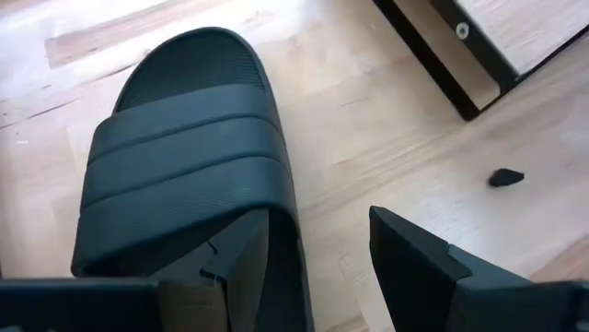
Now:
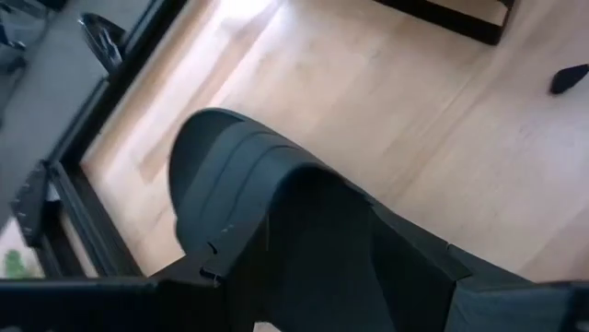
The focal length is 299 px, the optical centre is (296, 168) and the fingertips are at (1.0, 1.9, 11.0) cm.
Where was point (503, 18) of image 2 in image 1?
[488, 103]
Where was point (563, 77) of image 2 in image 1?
[503, 174]
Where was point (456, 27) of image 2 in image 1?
[444, 87]
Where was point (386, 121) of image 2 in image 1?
[350, 136]
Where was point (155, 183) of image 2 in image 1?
[64, 70]
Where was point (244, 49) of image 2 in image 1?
out of view
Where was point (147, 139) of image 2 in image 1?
[77, 17]
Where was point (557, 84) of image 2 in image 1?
[496, 178]
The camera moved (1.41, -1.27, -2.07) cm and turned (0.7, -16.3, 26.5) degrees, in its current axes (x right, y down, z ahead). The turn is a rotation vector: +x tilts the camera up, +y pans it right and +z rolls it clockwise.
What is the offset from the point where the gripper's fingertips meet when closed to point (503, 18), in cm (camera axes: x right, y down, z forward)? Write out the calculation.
Same point in image 1: (488, 103)
Lens distortion: small
With the camera's turn undone = (488, 103) rotated by (-0.7, 16.3, -26.5) degrees = (566, -29)
Parallax in x = 566 - 503 = 63 px
Pixels from centre = 566 - 296 = 270 px
Depth = (focal length * move right - pixels from centre * move ahead) / parallax = (299 * 1.41 - 270 * (-2.07)) / 63 = (421.59 - (-558.9)) / 63 = 980.49 / 63 = 15.6 cm
Right of the camera ≈ 11.0 cm
Down from the camera ≈ -7.9 cm
Offset = (right, down, depth) - fingertips = (11.0, -7.9, 15.6) - (1.0, 1.9, 11.0) = (10.0, -9.8, 4.6) cm
Between the fingers? no
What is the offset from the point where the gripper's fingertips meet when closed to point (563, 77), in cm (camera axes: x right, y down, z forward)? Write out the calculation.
Same point in image 1: (503, 174)
Lens distortion: small
With the camera's turn undone = (503, 174) rotated by (-0.7, 16.3, -26.5) degrees = (634, 36)
Parallax in x = 634 - 563 = 71 px
Pixels from centre = 634 - 296 = 338 px
Depth = (focal length * move right - pixels from centre * move ahead) / parallax = (299 * 1.41 - 338 * (-2.07)) / 71 = (421.59 - (-699.66)) / 71 = 1121.25 / 71 = 15.8 cm
Right of the camera ≈ 14.3 cm
Down from the camera ≈ -4.9 cm
Offset = (right, down, depth) - fingertips = (14.3, -4.9, 15.8) - (1.0, 1.9, 11.0) = (13.3, -6.8, 4.8) cm
Between the fingers? no
